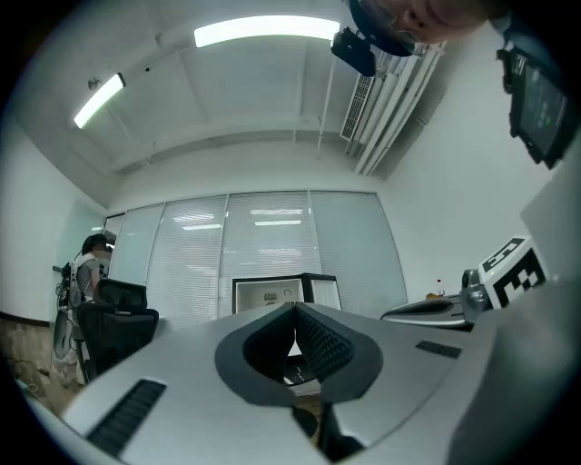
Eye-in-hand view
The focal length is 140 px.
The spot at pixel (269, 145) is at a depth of 2.12 m.
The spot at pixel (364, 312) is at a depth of 1.25 m.
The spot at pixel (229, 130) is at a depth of 1.74 m.
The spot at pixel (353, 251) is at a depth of 1.51 m.
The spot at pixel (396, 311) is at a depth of 0.15 m.
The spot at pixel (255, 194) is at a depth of 1.74 m.
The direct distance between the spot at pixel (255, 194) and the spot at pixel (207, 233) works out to 0.78 m.
